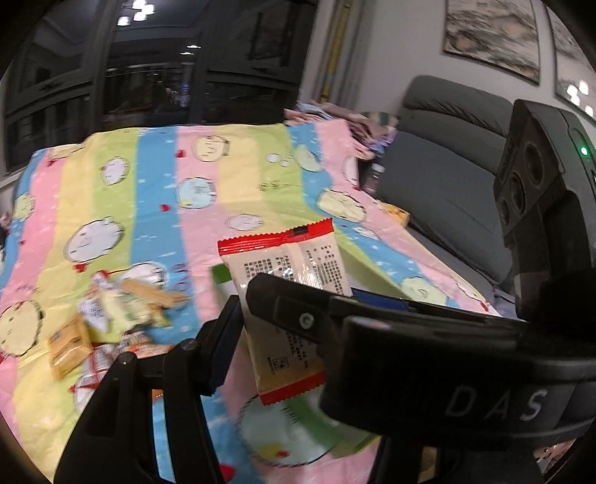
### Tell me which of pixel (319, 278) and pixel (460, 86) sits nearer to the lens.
Between pixel (460, 86) and pixel (319, 278), the nearer to the camera turns out to be pixel (319, 278).

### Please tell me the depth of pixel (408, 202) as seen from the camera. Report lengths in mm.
Seen from the camera, pixel (408, 202) lies at a depth of 714 mm.

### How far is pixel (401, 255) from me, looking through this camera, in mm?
The estimated depth of pixel (401, 255) from the camera is 540 mm.

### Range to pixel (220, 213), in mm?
The distance from the camera to pixel (220, 213) comes out to 545 mm.

